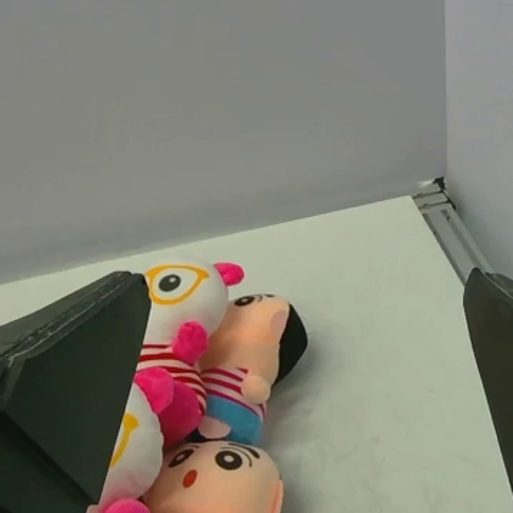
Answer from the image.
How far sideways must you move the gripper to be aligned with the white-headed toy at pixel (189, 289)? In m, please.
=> left by 0.104
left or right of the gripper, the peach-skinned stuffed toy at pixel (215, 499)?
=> left
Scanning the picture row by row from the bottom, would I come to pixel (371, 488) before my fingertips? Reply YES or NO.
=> YES
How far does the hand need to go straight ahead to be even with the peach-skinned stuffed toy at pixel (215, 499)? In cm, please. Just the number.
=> 1.9
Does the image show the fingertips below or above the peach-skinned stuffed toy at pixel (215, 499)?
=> above
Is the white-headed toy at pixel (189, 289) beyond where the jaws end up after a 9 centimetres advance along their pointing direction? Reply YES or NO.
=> YES
